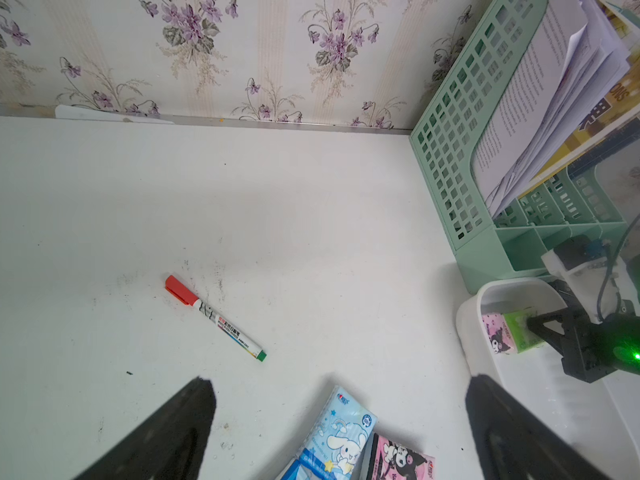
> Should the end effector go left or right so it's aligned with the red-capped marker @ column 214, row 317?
With the gripper as reference, the red-capped marker @ column 214, row 317 sits to the left.
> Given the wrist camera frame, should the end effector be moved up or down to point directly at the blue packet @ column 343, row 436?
Judging by the wrist camera, the tool tip reaches alignment with the blue packet @ column 343, row 436 by moving down.
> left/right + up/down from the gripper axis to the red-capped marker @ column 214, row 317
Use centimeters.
In the end effector's frame, pointing the fingers straight at the red-capped marker @ column 214, row 317 calls for a shift of 14.8 centimetres left and 13.1 centimetres down.
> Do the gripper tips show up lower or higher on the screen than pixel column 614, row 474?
In the image, the gripper tips appear higher than pixel column 614, row 474.
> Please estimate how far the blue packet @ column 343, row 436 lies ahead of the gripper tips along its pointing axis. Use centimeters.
In the pointing direction, the distance still to close between the jaws and the blue packet @ column 343, row 436 is 9.8 centimetres.
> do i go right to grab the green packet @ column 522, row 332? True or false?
True
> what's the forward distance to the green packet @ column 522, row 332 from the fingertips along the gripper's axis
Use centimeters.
Along where the gripper points, the separation between its tips and the green packet @ column 522, row 332 is 22.6 centimetres.
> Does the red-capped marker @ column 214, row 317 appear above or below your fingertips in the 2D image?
In the 2D image, the red-capped marker @ column 214, row 317 is above the fingertips.
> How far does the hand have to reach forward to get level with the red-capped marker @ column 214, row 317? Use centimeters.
The axial distance from the jaws to the red-capped marker @ column 214, row 317 is 17.6 centimetres.
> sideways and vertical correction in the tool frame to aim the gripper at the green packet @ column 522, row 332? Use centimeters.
The in-plane displacement from the gripper axis to the green packet @ column 522, row 332 amounts to 26.0 centimetres right and 20.4 centimetres down.
